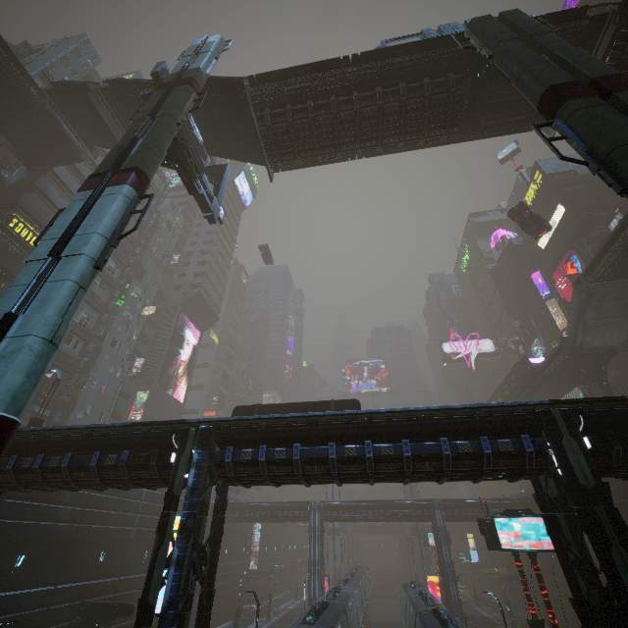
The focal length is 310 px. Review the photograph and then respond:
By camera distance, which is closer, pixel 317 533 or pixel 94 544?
pixel 94 544

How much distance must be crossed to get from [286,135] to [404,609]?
4343 cm

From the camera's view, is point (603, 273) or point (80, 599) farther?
point (603, 273)

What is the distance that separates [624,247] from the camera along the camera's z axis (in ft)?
77.8

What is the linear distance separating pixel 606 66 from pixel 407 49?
11.0 metres

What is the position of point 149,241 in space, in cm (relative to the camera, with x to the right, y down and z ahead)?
(-2755, -1209, 5262)

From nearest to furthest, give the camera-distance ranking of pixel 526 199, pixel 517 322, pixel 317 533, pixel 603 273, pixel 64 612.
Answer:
pixel 64 612 → pixel 603 273 → pixel 317 533 → pixel 526 199 → pixel 517 322

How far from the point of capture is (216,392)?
7956cm

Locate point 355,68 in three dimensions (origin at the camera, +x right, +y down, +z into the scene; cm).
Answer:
(233, -1375, 1756)

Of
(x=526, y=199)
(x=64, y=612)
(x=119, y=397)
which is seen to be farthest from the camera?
(x=526, y=199)

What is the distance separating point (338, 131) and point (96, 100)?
768 inches

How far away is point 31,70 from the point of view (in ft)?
107

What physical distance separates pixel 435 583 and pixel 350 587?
64.9 meters

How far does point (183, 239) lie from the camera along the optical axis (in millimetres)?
65562

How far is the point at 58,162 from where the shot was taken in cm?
3016

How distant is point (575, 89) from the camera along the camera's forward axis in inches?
353

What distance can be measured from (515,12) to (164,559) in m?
25.6

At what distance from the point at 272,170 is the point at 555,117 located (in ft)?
56.9

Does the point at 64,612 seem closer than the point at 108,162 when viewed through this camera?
No

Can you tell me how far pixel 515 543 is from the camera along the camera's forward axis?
1585 cm

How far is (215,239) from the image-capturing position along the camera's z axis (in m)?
66.2

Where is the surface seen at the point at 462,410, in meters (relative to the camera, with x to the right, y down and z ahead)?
(5.47, 3.56, 11.56)

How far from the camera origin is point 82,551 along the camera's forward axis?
2155 centimetres
